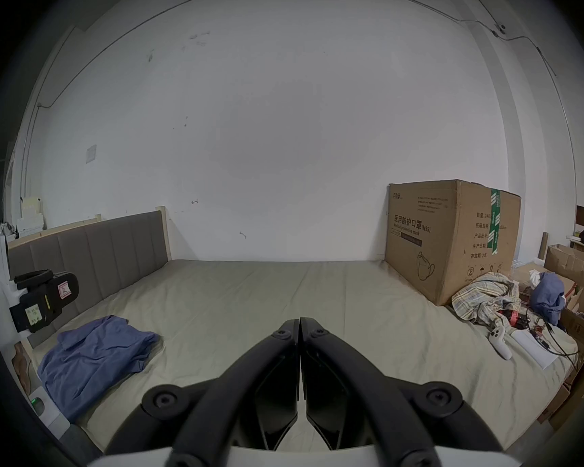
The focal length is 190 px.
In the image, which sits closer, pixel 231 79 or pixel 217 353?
pixel 217 353

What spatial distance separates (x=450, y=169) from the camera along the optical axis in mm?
1011

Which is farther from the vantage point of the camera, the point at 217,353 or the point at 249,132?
the point at 249,132

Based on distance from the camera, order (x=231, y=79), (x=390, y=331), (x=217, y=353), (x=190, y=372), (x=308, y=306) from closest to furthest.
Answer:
1. (x=190, y=372)
2. (x=217, y=353)
3. (x=390, y=331)
4. (x=308, y=306)
5. (x=231, y=79)

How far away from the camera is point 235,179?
1116 millimetres

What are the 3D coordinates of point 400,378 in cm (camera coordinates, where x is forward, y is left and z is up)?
(31.2, -24.5, -33.4)

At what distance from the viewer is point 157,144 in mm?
1082

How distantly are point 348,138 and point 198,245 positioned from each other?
3.838 ft

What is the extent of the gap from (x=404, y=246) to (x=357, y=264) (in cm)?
29.5

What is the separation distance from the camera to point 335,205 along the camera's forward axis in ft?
3.67

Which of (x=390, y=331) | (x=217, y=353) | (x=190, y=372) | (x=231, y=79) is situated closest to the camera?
(x=190, y=372)

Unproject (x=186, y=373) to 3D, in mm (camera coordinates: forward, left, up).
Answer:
(340, 261, -334)

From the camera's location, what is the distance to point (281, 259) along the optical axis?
47.14 inches

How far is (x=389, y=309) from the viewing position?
24.08 inches

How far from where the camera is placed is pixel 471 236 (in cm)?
51.1

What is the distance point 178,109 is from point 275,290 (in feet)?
4.43

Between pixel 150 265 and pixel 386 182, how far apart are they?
5.054 ft

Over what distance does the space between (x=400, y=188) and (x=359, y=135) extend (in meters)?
0.40

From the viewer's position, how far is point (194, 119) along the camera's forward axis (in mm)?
1045

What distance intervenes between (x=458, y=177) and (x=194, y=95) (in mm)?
1954

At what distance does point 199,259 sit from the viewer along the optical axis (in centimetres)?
122.4

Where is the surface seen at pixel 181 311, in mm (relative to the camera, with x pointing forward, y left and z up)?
(607, 413, -284)

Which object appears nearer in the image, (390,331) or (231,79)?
(390,331)
